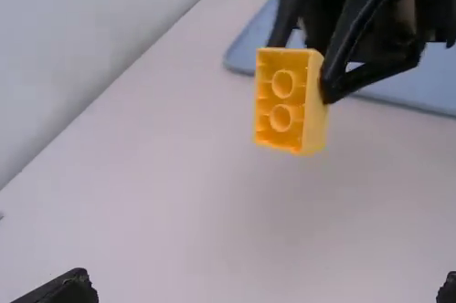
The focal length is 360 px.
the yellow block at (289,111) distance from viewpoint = 0.156 meters
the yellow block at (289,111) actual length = 0.045 meters
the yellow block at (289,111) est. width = 0.031 meters
